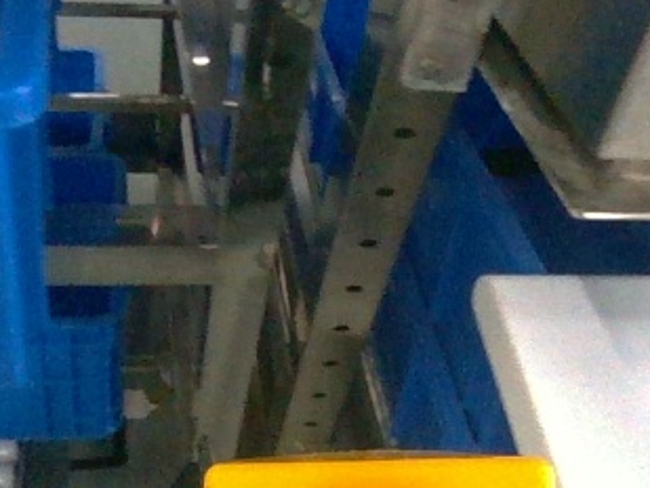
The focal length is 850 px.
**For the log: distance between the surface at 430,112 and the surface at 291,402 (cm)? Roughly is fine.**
~30 centimetres

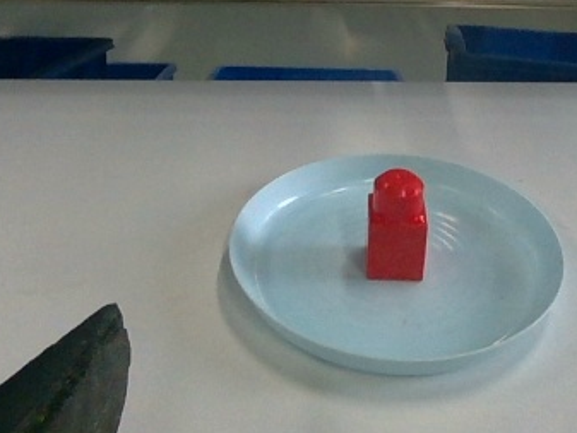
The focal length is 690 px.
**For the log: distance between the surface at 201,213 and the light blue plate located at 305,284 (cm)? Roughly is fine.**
~10 centimetres

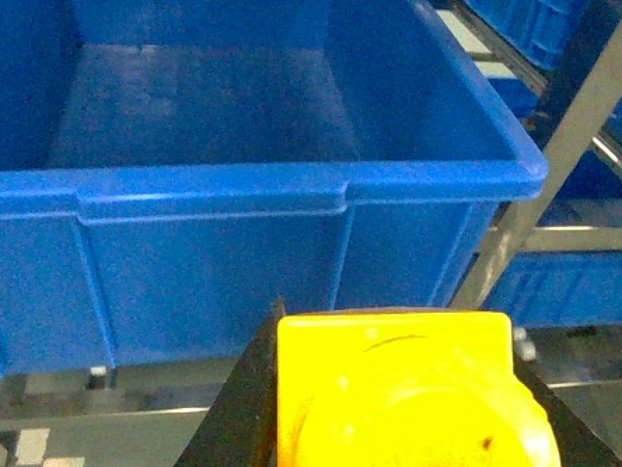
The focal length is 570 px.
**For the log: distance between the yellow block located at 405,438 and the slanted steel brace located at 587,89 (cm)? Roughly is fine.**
~42 centimetres

